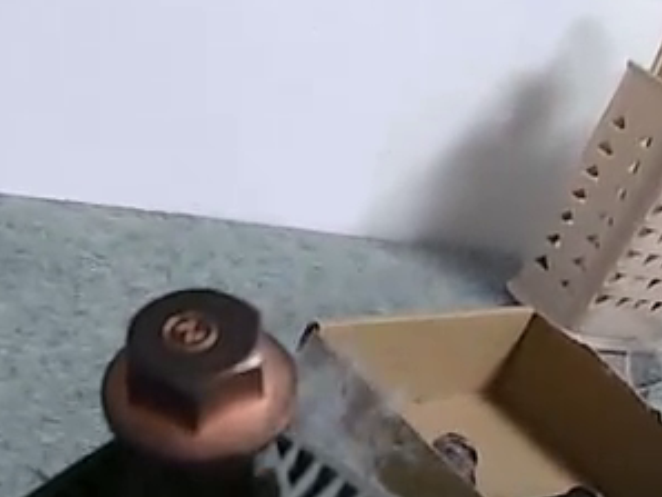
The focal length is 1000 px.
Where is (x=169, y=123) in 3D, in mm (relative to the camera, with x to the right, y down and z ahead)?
(-87, -68, 540)

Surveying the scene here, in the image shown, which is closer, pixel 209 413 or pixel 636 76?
pixel 209 413

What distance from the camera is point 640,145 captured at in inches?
24.42

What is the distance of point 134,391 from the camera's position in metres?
0.116

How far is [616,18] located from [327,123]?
7.89 inches

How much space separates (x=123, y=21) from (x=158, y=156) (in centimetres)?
8.4

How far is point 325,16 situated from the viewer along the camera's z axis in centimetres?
54.9

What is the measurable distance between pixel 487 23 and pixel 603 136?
10.8cm

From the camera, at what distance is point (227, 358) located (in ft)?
0.377

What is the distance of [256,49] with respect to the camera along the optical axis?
540 millimetres

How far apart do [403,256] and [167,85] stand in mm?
191

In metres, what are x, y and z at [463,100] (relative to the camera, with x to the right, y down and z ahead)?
(0.080, -0.090, 0.629)

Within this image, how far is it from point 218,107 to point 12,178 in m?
0.118

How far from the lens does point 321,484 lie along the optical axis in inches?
4.44

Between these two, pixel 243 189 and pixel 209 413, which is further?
pixel 243 189

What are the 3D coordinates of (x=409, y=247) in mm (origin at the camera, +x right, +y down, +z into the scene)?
(50, -1, 650)

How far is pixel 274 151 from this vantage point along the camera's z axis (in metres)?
0.586

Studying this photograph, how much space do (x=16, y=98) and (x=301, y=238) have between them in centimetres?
18.9

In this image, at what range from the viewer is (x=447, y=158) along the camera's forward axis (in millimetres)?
649

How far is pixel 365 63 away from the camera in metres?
0.580
